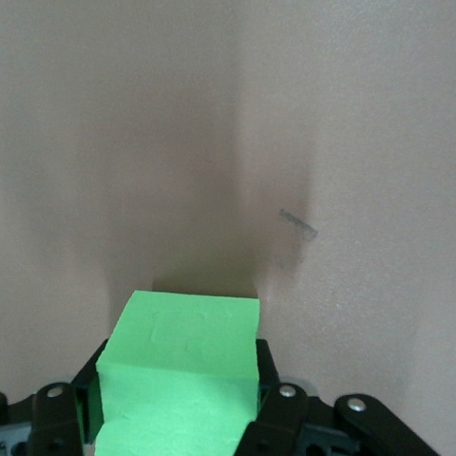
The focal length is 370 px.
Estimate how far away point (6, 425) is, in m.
0.10
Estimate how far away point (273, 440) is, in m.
0.09
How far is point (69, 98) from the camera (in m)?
0.17
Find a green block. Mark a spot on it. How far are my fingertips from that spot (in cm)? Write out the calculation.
Where the fingertips would meet: pixel (184, 371), depth ≈ 16.4 cm
Green block: pixel (178, 370), depth ≈ 12.0 cm
Ahead = object depth − fingertip depth = 12.0 − 16.4 = -4.4 cm
Right of the fingertips ≈ 0.1 cm
Down from the fingertips ≈ -1.7 cm
Distance = √(ahead² + right² + down²) = √((-4.4)² + 0.1² + (-1.7)²) = 4.7 cm
